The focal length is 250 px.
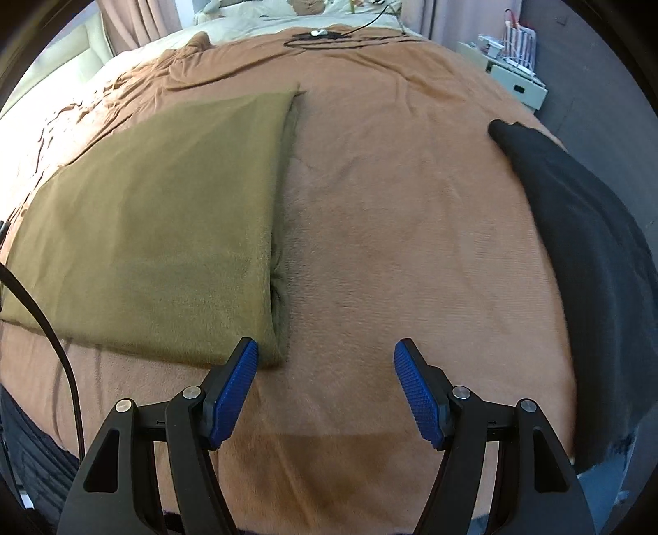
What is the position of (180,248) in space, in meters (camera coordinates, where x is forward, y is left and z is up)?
(0.161, 0.100, 0.017)

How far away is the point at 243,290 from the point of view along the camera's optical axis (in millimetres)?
146

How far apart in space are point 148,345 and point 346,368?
0.126 metres

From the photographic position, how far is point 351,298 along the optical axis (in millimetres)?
150

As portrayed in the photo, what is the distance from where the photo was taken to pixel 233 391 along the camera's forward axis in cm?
8.4

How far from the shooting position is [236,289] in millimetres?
147

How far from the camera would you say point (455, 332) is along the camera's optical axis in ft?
0.445

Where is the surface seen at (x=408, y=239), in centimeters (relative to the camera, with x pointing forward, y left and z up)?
(16.4, -5.6, 2.2)

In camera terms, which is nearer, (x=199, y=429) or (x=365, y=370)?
(x=199, y=429)

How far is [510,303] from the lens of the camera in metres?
0.139

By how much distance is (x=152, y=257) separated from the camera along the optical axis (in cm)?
15.9

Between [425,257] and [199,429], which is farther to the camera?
[425,257]

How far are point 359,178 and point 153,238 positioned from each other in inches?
6.48

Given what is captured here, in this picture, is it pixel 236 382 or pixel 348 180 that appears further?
pixel 348 180

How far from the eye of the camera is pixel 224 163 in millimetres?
189

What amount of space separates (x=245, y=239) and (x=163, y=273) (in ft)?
0.209

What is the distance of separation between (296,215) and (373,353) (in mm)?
103
